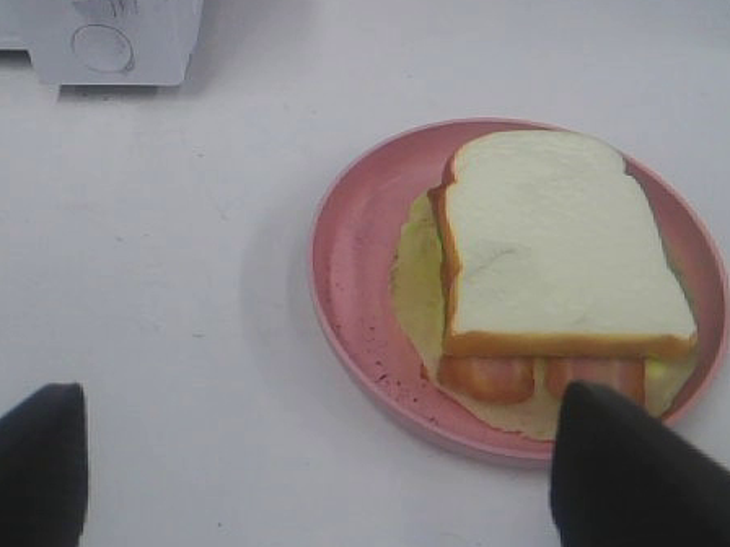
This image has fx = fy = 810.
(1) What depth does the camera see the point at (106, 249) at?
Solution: The depth is 45.1 cm.
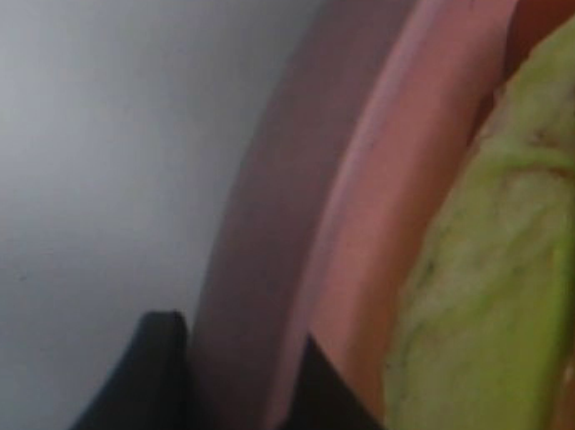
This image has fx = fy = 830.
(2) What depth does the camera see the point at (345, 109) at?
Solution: The depth is 9.6 cm.
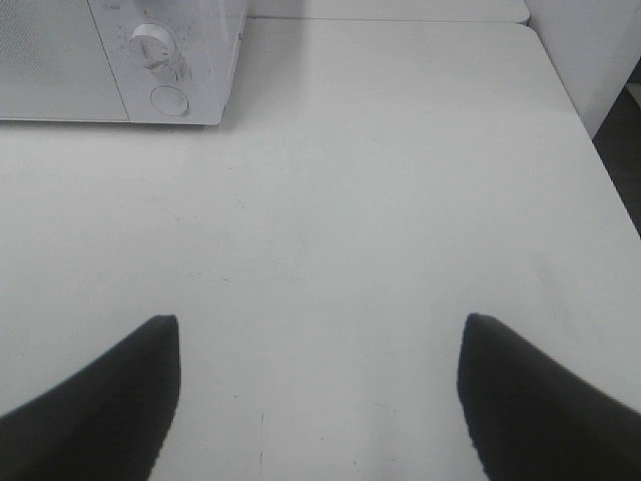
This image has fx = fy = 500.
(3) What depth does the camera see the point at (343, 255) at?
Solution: The depth is 43.7 cm.
